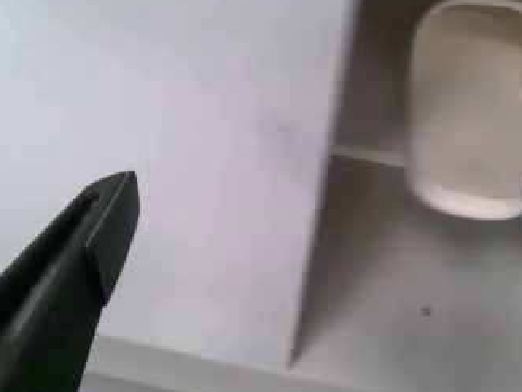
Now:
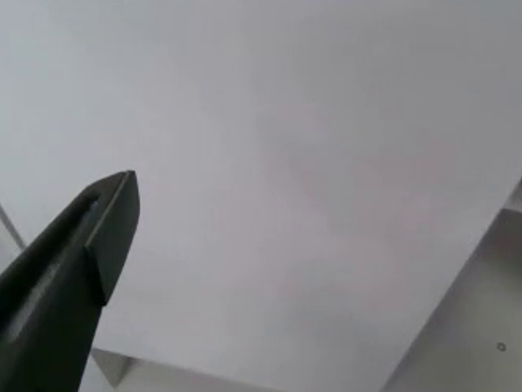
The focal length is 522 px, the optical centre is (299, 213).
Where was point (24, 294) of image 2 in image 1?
on the gripper
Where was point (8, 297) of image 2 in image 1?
on the gripper
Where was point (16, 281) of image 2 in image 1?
on the gripper
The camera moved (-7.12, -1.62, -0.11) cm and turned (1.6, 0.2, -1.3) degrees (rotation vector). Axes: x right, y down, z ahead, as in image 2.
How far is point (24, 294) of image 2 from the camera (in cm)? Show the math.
Same point in image 1: it moves with the camera, so can't triangulate
Estimated depth ≈ 8.4 cm
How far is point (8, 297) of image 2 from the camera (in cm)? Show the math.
Same point in image 1: it moves with the camera, so can't triangulate
Estimated depth ≈ 8.2 cm
